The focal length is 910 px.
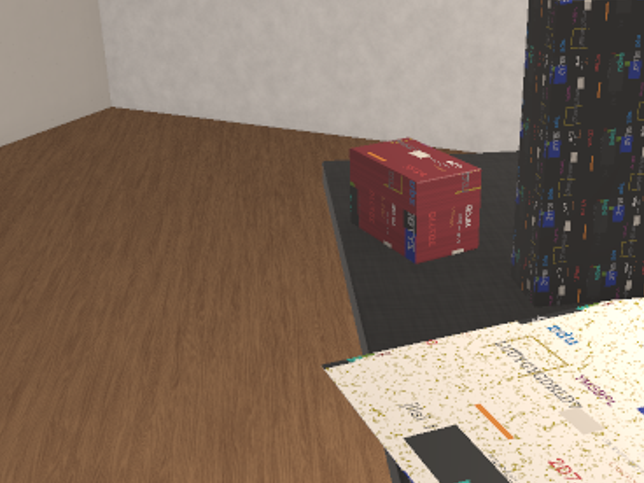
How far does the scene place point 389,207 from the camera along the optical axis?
799mm

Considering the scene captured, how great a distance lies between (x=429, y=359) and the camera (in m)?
0.631

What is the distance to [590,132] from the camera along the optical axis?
0.649 m

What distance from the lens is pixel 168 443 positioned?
5.474 feet

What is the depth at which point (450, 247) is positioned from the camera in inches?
31.14

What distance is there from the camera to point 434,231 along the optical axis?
77.7 cm
